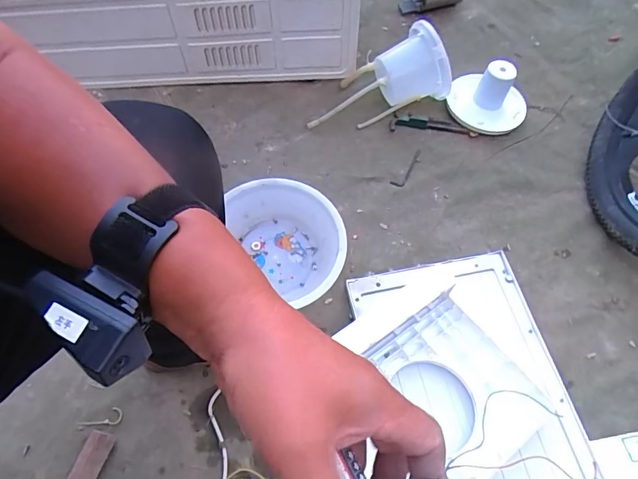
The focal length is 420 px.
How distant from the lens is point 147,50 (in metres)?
0.962

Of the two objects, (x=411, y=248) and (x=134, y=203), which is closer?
(x=134, y=203)

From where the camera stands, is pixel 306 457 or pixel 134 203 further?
pixel 134 203

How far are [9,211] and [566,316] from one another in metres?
0.800

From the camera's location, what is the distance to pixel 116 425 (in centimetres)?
65.7

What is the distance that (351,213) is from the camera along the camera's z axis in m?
0.860

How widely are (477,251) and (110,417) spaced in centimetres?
68.4

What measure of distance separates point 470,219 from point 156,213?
710mm

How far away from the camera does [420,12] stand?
3.437ft

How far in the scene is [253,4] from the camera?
0.882m

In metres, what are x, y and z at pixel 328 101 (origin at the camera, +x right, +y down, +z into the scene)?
(0.022, -0.332, 1.021)

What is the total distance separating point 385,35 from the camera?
1.106m

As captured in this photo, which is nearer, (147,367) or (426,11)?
(147,367)

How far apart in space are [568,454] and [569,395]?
0.344ft

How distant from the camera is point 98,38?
36.16 inches

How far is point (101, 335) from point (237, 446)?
20.21 inches

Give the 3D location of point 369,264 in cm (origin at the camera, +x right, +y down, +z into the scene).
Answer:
(9.5, 4.7, 79.9)

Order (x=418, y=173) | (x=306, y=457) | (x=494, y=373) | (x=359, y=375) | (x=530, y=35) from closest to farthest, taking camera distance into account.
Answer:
(x=306, y=457) → (x=359, y=375) → (x=494, y=373) → (x=418, y=173) → (x=530, y=35)

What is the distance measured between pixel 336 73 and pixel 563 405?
0.798m

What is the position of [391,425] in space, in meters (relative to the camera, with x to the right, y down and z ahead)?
(0.036, 0.093, 0.212)

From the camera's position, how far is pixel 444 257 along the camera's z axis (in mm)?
778

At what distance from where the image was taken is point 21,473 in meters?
0.625

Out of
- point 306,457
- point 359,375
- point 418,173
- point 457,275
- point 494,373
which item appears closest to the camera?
point 306,457
